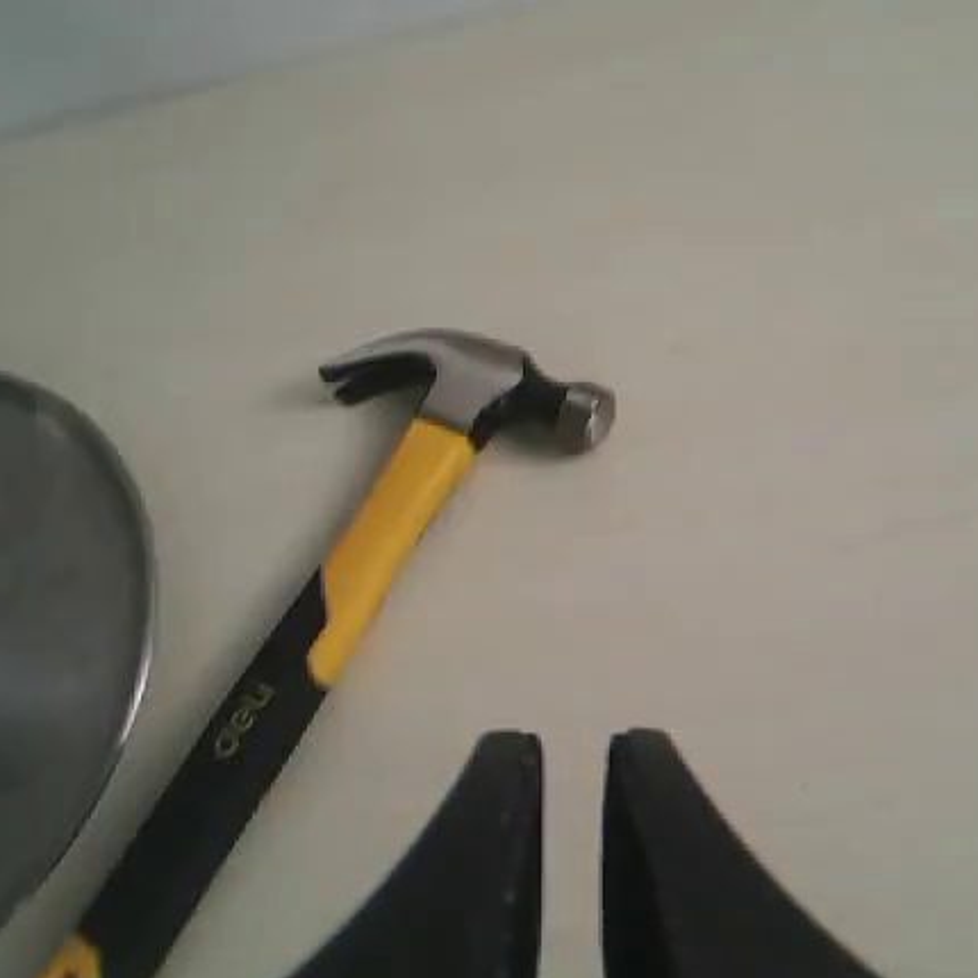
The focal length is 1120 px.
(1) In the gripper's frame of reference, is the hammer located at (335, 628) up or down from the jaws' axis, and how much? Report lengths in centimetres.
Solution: 9.6cm down
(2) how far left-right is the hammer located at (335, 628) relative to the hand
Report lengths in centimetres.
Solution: 7.7cm left
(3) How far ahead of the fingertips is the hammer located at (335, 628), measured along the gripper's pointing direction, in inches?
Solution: 9.3in
